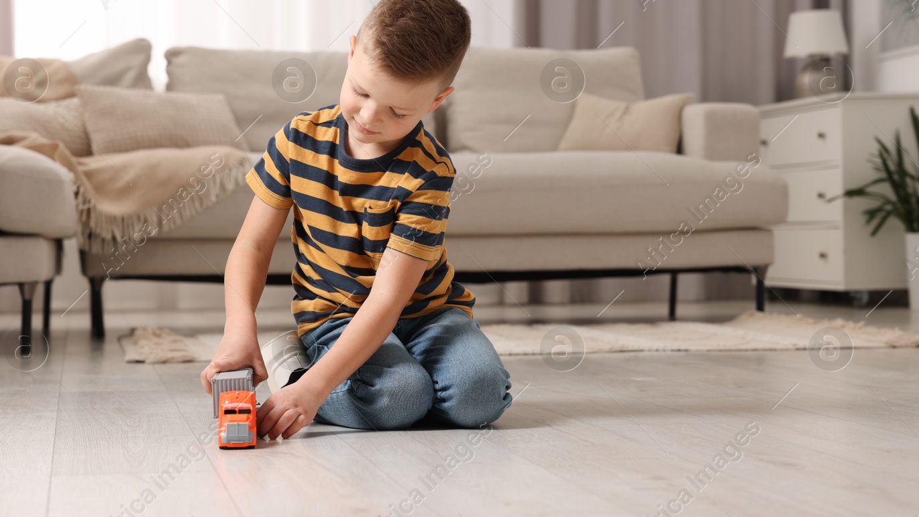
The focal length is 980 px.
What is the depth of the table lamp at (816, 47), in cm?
377.5
